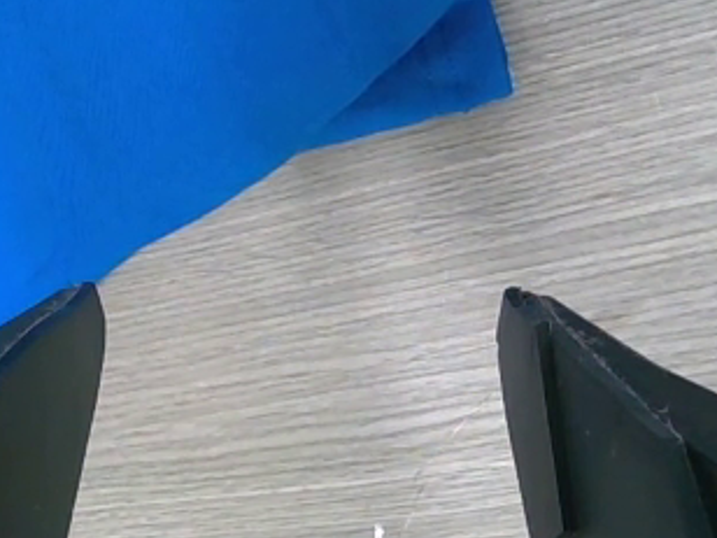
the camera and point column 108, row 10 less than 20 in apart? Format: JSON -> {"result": true}
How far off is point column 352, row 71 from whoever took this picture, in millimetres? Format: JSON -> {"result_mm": 224}
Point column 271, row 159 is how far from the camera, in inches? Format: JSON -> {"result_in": 9.6}
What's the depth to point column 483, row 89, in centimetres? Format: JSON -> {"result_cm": 22.6}
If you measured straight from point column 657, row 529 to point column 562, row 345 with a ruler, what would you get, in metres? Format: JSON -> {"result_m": 0.036}
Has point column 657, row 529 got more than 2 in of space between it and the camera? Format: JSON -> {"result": true}
